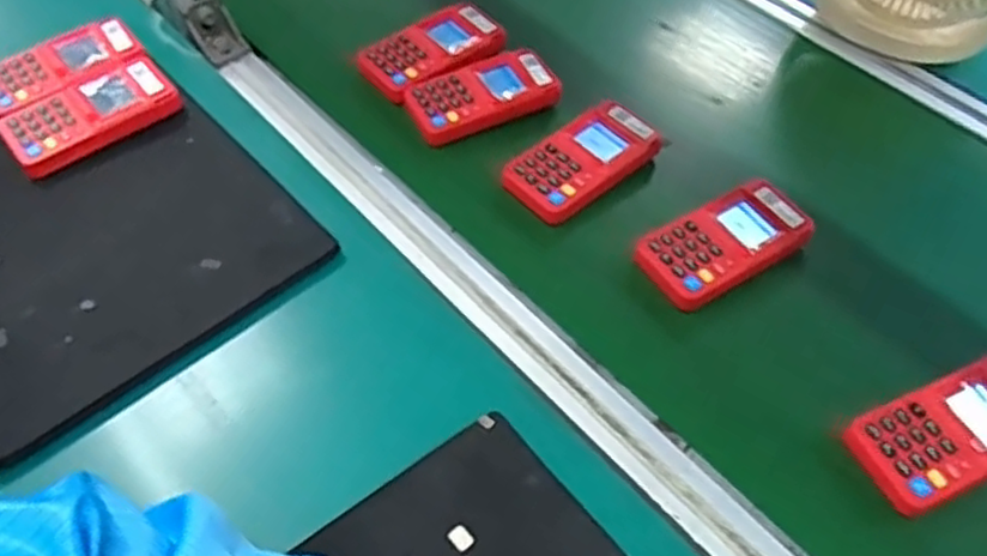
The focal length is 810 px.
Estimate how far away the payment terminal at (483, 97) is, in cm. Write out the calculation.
Opposite edges: (412, 121), (551, 71)
Real size ~ 12.3 cm
Size in pixels = sqrt((551 - 412)**2 + (121 - 71)**2) = 148 px
Depth = focal length * real size / size in pixels = 810 * 12.3 / 148 = 67.3 cm
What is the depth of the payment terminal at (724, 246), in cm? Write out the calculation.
Opposite edges: (652, 282), (794, 203)
Real size ~ 11.6 cm
Size in pixels = sqrt((794 - 652)**2 + (282 - 203)**2) = 162 px
Depth = focal length * real size / size in pixels = 810 * 11.6 / 162 = 58.0 cm
